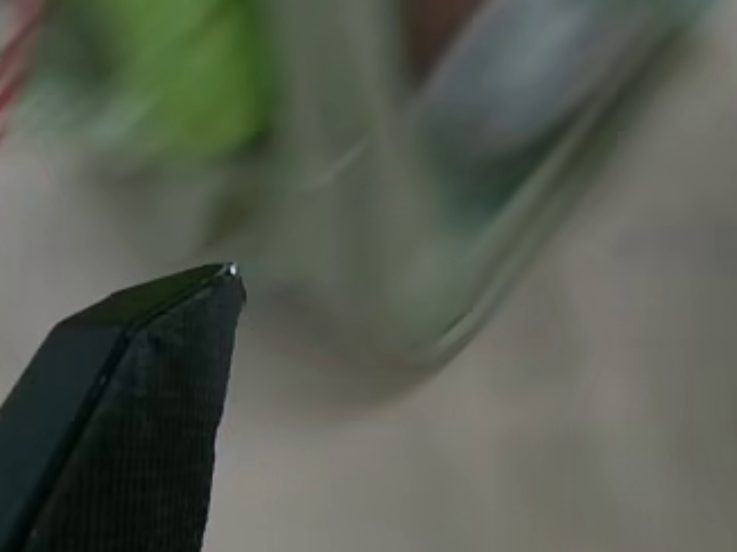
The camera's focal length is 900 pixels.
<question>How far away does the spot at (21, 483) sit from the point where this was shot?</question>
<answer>The camera is 6.4 cm from the spot at (21, 483).</answer>
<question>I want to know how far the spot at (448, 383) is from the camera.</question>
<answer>It's about 19.9 cm away.</answer>
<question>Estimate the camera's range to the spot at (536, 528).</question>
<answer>Maybe 17.2 cm.</answer>
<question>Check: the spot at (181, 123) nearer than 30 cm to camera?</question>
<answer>Yep.</answer>
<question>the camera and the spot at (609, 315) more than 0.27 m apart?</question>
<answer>Nope.</answer>
